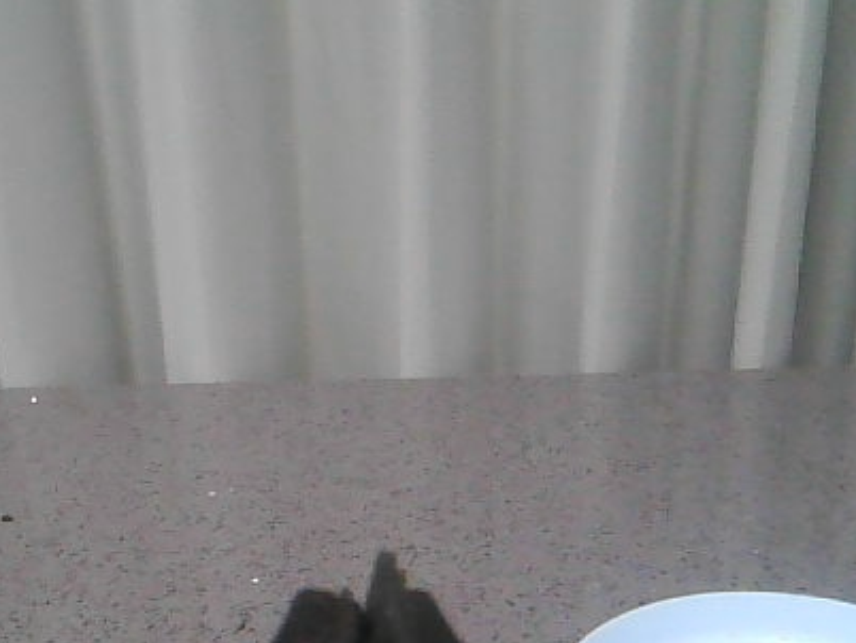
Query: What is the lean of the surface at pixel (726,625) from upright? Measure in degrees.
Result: 21
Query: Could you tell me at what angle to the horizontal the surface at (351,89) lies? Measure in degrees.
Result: 90
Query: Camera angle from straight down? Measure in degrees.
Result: 73
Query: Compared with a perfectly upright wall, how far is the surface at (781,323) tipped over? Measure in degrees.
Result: 1
